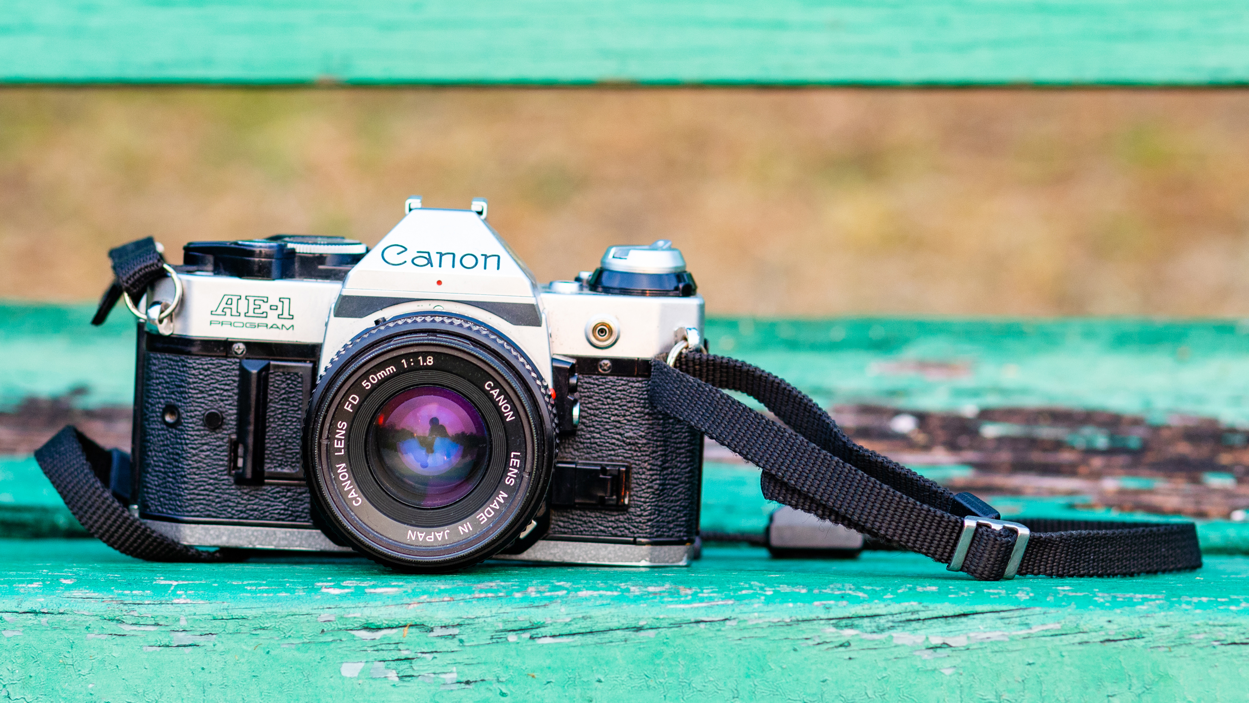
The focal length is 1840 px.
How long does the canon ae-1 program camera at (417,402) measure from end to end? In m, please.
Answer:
0.143 m
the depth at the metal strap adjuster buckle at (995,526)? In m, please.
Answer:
0.439 m
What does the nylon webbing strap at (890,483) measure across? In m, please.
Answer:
0.018 m
